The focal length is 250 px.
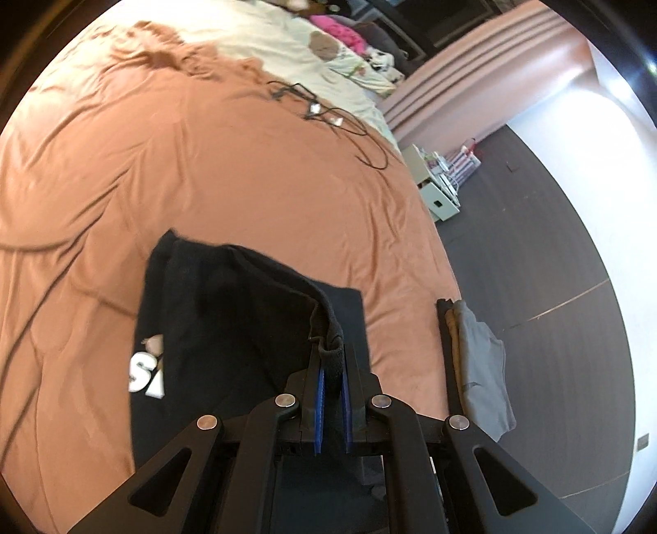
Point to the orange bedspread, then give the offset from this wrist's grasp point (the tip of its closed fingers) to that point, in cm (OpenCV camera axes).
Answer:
(205, 164), offset (-17.6, -20.5, 16.5)

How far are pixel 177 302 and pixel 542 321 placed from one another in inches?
59.27

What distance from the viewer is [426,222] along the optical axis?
69.2 centimetres

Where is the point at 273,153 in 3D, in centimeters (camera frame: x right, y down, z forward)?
(-9.9, -22.9, 39.1)

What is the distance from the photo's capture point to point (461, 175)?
4.746 ft

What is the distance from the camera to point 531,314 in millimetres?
1042

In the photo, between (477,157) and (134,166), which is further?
(477,157)

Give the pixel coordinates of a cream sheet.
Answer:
(263, 37)

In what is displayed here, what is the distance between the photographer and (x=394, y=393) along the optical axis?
357 millimetres

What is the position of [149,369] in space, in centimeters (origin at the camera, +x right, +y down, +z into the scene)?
(-15.2, 7.2, 16.4)

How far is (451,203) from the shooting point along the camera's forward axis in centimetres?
141.0

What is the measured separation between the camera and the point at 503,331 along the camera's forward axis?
3.784 feet

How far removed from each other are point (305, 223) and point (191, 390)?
0.288 meters

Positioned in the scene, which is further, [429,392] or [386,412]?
[429,392]

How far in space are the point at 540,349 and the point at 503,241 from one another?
0.674 meters

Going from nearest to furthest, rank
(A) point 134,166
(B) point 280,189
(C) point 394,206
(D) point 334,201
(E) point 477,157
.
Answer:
(A) point 134,166, (B) point 280,189, (D) point 334,201, (C) point 394,206, (E) point 477,157

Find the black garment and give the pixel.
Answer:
(230, 328)

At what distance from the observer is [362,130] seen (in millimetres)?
670

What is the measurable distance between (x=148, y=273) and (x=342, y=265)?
281mm

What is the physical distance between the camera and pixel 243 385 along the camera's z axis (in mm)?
200
